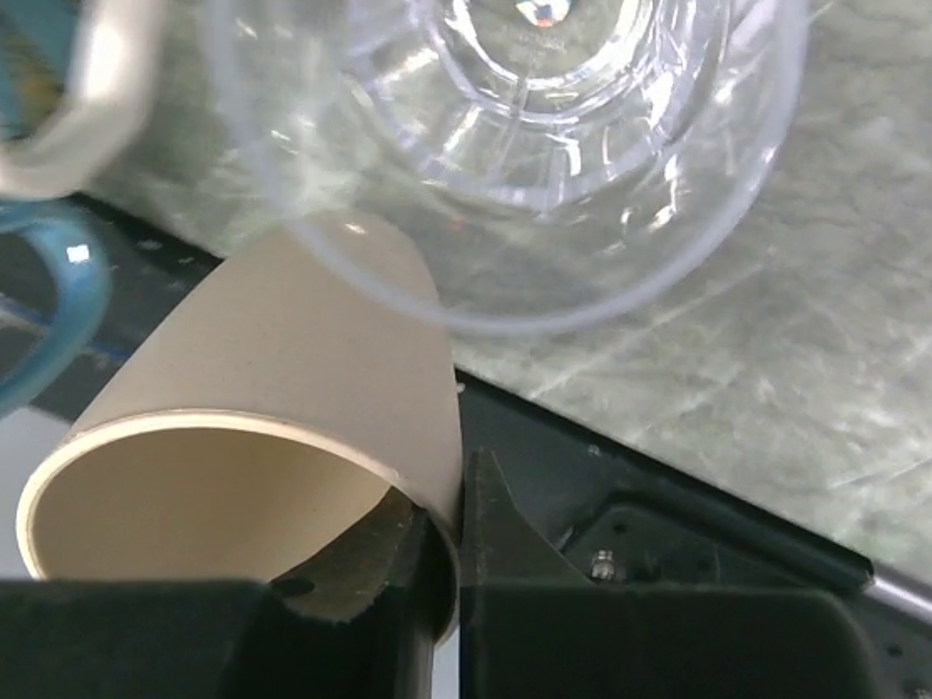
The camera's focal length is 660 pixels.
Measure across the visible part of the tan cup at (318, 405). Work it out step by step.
Physical size ≈ 6.4 cm
Opposite edges: (92, 403), (455, 407)
Apparent size = √((455 − 92)² + (407 − 403)²) = 363 px
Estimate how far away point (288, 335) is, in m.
0.116
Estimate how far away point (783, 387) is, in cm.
22.5
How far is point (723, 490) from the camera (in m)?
0.264
